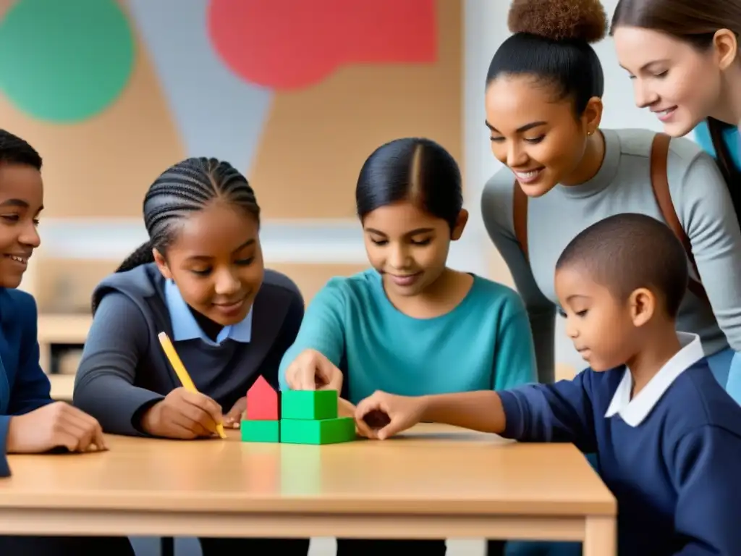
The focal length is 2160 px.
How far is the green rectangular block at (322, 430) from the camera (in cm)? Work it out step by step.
Opposite edges: (279, 432), (355, 429)
Actual span ≈ 9.3 cm
Span in the image = √((355 − 279)² + (432 − 429)²) = 76 px
Distance from the camera = focal length × actual span / span in the image = 2160 × 9.3 / 76 = 264.3 cm
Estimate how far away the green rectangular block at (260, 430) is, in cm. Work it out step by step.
Opposite edges: (240, 430), (279, 431)
Actual span ≈ 4.9 cm
Span in the image = √((279 − 240)² + (431 − 430)²) = 39 px
Distance from the camera = focal length × actual span / span in the image = 2160 × 4.9 / 39 = 271.4 cm
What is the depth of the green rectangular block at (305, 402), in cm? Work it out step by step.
Opposite edges: (281, 404), (337, 404)
Actual span ≈ 7.0 cm
Span in the image = 337 − 281 = 56 px
Distance from the camera = focal length × actual span / span in the image = 2160 × 7.0 / 56 = 270.0 cm
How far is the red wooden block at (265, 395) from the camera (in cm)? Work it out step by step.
Opposite edges: (261, 375), (261, 420)
Actual span ≈ 5.5 cm
Span in the image = 420 − 375 = 45 px
Distance from the camera = focal length × actual span / span in the image = 2160 × 5.5 / 45 = 264.0 cm
